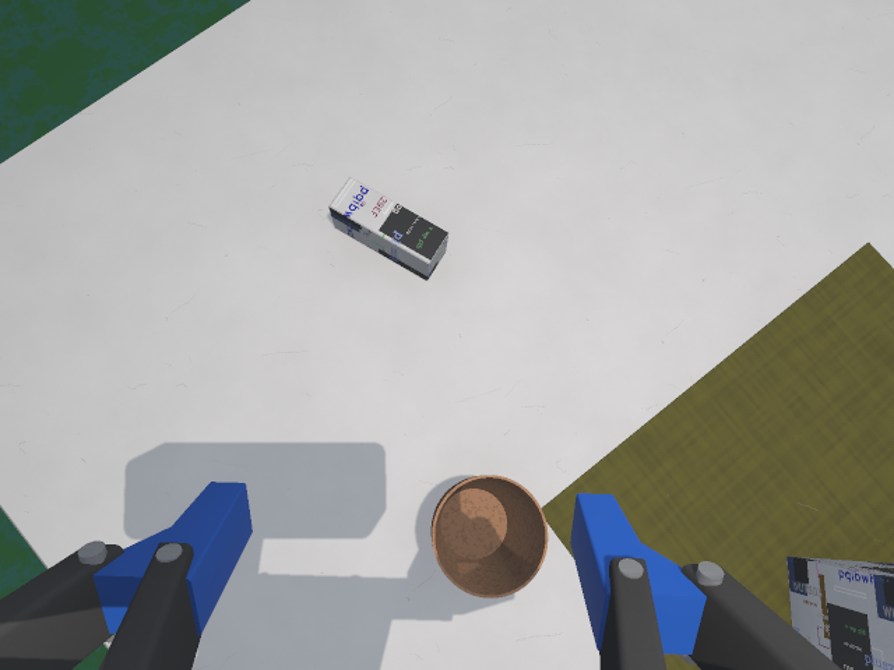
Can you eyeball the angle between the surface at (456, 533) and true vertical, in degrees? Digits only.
90
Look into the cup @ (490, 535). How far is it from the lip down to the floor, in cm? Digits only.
8.0
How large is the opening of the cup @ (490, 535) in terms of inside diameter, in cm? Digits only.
6.0
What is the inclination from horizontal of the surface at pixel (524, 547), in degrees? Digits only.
85
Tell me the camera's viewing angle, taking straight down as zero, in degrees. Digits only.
15
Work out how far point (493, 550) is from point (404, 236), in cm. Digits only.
22.4
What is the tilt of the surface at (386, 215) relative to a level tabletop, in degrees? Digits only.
0
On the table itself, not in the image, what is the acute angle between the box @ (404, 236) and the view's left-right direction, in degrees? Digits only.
30
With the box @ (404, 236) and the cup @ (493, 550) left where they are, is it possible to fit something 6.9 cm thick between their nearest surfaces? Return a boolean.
true
